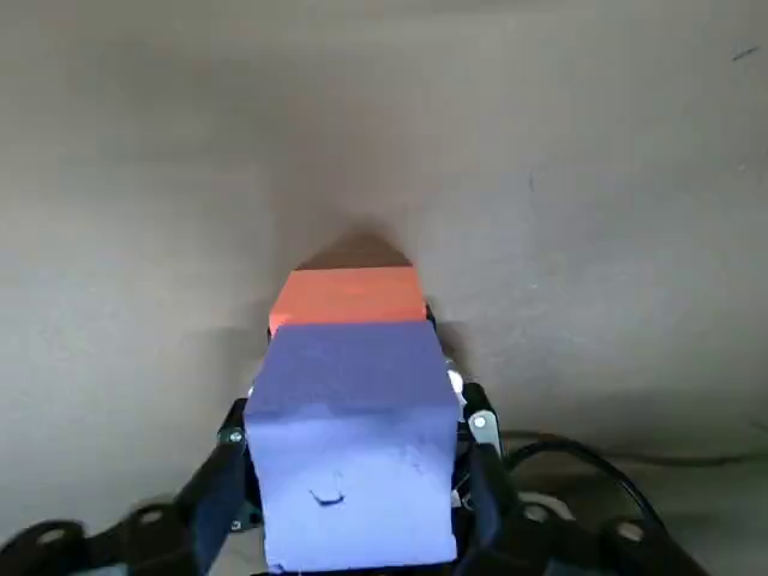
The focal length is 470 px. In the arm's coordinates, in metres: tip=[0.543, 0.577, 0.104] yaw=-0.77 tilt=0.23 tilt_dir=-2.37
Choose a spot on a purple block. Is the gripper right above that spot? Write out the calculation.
Purple block: at (351, 411)
Going straight down, the gripper lands at: (360, 452)
Error right in the picture ≈ 0.000 m
Error up in the picture ≈ 0.033 m
Picture right, in the arm's axes = (cos(yaw), sin(yaw)) = (cos(-0.77), sin(-0.77)) = (0.718, -0.696)
Picture up, in the arm's axes = (-sin(yaw), cos(yaw)) = (0.696, 0.718)
Move = error right × picture right + error up × picture up = 0.000 × (0.718, -0.696) + 0.033 × (0.696, 0.718) = (0.023, 0.024) m
Target = tip + move = (0.543, 0.577) + (0.023, 0.024) = (0.566, 0.601) m
Distance to move = √(0.023² + 0.024²) = 0.033 m
Lined up (within 0.02 m)? 0.033 ≥ 0.02, so no
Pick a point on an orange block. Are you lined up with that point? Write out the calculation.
Orange block: at (340, 294)
Going straight down, the gripper lands at: (360, 452)
Error right in the picture ≈ -0.011 m
Error up in the picture ≈ 0.035 m
Picture right, in the arm's axes = (cos(yaw), sin(yaw)) = (cos(-0.77), sin(-0.77)) = (0.718, -0.696)
Picture up, in the arm's axes = (-sin(yaw), cos(yaw)) = (0.696, 0.718)
Move = error right × picture right + error up × picture up = -0.011 × (0.718, -0.696) + 0.035 × (0.696, 0.718) = (0.016, 0.033) m
Target = tip + move = (0.543, 0.577) + (0.016, 0.033) = (0.559, 0.610) m
Distance to move = √(0.016² + 0.033²) = 0.037 m
Lined up (within 0.02 m)? 0.037 ≥ 0.02, so no
